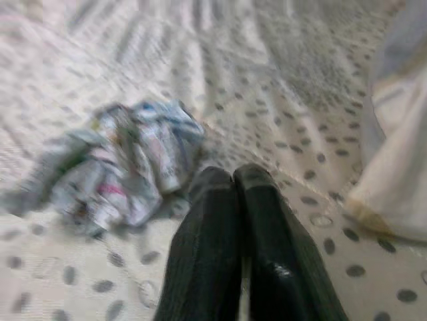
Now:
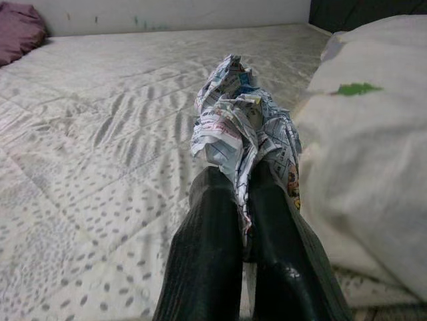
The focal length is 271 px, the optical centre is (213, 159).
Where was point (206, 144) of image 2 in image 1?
moved
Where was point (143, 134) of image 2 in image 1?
[144, 21]
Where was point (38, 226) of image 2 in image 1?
out of view
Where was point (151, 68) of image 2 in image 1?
out of view
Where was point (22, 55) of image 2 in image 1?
out of view
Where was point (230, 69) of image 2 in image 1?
moved
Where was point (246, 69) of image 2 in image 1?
moved
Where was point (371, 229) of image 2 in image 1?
out of view
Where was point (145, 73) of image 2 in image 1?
out of view
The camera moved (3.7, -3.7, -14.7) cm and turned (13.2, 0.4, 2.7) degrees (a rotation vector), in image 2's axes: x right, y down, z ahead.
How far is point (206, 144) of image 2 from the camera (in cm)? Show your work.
Match in image 1: it moved, so can't triangulate
Depth by eye ≈ 8.3 cm
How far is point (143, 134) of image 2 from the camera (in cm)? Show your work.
Match in image 1: (144, 21)
Lens distortion: small
Corrected for the turn = (144, 21) rotated by (-13.2, -0.4, -2.7) degrees = (143, 95)
Disparity in y = 95 - 134 = -39 px
Pixels from centre = 95 - 159 = -64 px
Depth = (focal length · move down - pixels from centre · move ahead) / disparity = (271 · (-3.7) - (-64) · (-14.7)) / (-39) = (-1002.7 - 940.8) / (-39) = -1943.5 / (-39) = 49.8 cm
